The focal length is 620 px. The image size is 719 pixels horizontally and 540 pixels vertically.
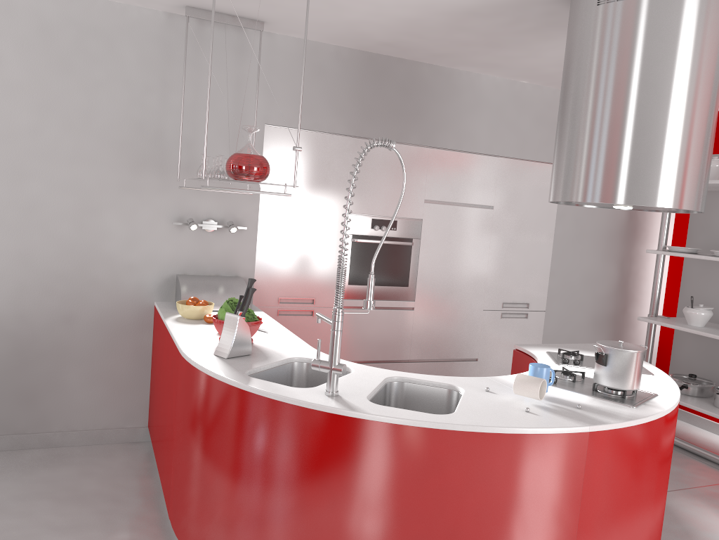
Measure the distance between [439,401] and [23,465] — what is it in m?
2.40

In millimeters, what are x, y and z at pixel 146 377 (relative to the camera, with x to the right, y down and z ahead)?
(-1320, 663, 3856)

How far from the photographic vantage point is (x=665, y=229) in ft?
15.7

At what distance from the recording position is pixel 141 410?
387 cm

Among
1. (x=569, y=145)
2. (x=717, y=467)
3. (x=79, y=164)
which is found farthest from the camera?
(x=717, y=467)

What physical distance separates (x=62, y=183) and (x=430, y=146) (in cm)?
241

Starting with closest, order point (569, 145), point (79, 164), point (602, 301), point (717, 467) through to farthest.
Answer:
point (569, 145) < point (79, 164) < point (717, 467) < point (602, 301)

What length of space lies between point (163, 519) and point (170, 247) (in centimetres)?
159

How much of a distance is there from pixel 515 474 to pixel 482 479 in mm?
115

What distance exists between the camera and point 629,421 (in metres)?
2.20

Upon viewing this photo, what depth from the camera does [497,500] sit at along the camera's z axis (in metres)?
2.04

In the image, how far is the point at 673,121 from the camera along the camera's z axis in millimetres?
2442

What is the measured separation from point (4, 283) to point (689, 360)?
4867 mm

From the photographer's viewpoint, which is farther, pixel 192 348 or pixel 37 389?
pixel 37 389

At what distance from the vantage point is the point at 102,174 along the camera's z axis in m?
3.62

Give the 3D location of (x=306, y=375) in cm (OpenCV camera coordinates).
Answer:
(-23, 46, 273)

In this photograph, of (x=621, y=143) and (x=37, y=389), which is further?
(x=37, y=389)

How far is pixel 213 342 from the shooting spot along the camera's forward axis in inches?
113

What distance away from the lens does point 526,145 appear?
4.76 meters

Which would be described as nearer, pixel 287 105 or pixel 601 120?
pixel 601 120

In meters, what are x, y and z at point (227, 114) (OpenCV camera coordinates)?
(-0.82, -0.96, 3.86)

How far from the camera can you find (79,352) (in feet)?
12.1

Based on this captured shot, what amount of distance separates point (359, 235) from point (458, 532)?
8.32 ft
